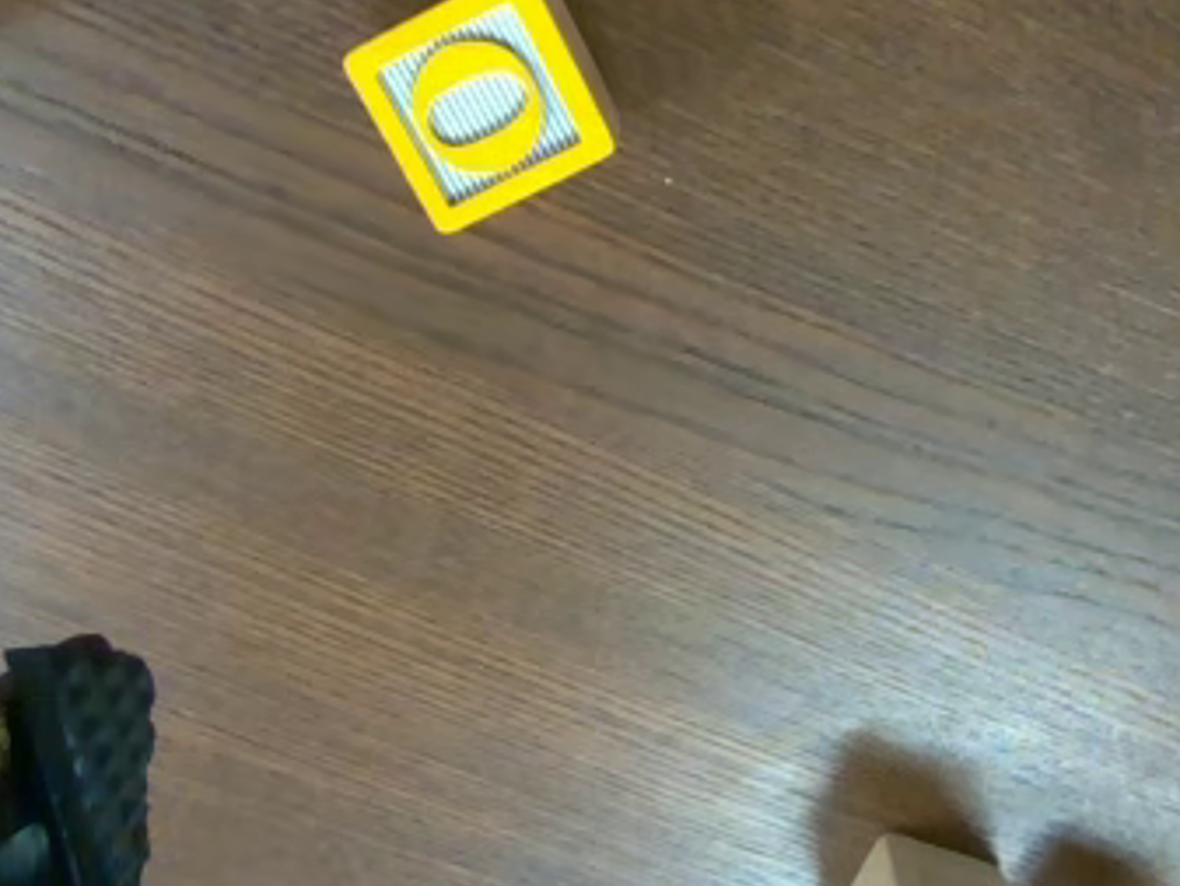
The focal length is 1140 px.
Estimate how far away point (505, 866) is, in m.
0.244
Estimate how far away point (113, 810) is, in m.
0.089
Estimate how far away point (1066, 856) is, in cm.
25.1
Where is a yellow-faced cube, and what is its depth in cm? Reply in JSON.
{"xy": [477, 78], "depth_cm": 16.5}
